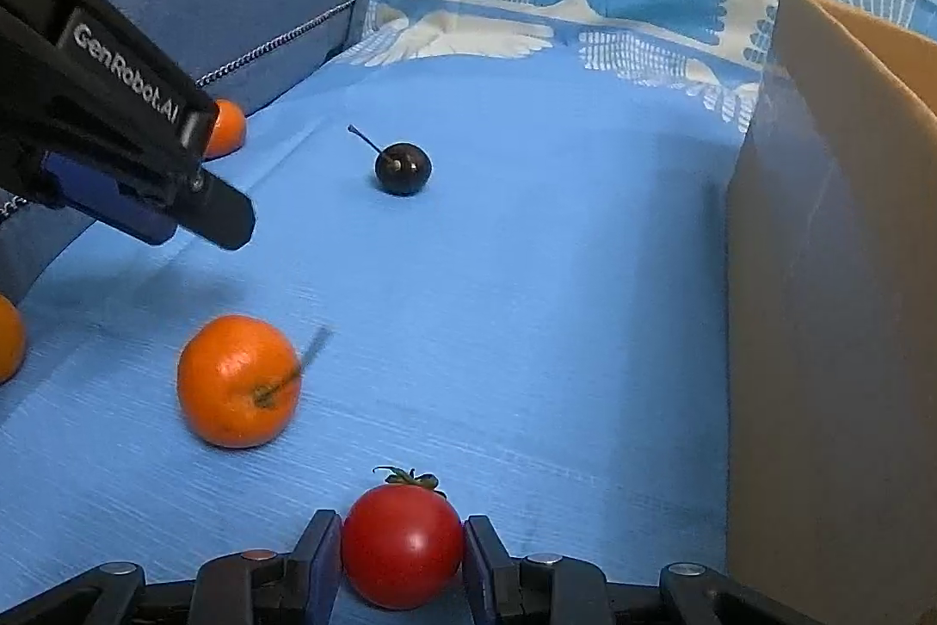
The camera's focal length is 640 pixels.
If the tomato at <402, 536> were nudged slightly to the left from the camera's view, would the tomato at <402, 536> and the orange at <239, 369> end up further apart or closer together?
Answer:
Closer together.
To drag a selection box from the center of the tomato at <402, 536> to the center of the orange at <239, 369> in top-origin pixel coordinates, would the y displacement be positive or negative?
Answer:
Negative.
Which side of the photo, bottom or top, should a crop start from so that the orange at <239, 369> disappears before the tomato at <402, 536>?
Answer:
Top.
